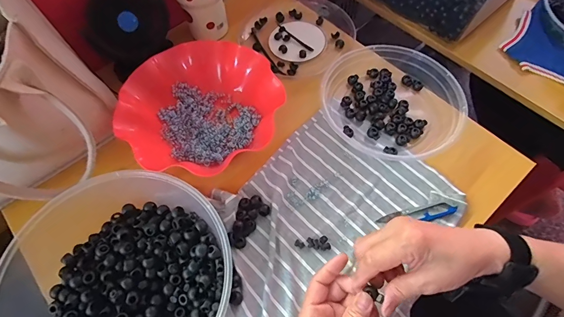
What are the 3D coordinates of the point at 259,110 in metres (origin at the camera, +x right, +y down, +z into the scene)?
(-0.034, -0.072, 0.514)

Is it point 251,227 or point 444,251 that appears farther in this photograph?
point 251,227

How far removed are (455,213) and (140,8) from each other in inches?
21.29

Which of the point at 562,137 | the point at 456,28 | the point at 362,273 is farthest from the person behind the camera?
the point at 562,137

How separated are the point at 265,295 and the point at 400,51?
0.414 metres

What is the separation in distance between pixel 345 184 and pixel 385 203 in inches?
2.29

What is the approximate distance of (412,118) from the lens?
508 millimetres

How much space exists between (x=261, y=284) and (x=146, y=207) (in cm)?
16.7

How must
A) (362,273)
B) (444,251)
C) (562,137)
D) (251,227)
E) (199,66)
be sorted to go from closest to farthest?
(444,251) < (362,273) < (251,227) < (199,66) < (562,137)

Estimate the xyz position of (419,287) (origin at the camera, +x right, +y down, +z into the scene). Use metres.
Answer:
(0.128, 0.120, 0.317)

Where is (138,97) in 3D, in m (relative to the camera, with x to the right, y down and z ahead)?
(-0.210, -0.089, 0.498)

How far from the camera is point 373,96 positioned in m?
0.529

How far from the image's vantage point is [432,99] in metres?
0.538

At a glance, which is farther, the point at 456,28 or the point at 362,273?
the point at 456,28

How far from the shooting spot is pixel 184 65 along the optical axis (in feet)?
1.742

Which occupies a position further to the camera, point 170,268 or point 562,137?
point 562,137

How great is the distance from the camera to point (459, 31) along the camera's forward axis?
60.4 cm

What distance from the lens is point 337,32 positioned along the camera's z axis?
605 mm

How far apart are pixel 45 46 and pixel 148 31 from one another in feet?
0.703

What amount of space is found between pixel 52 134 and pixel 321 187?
0.335m

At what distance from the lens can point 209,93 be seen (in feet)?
1.796

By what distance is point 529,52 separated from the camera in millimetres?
608

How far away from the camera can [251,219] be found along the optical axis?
43.7 cm
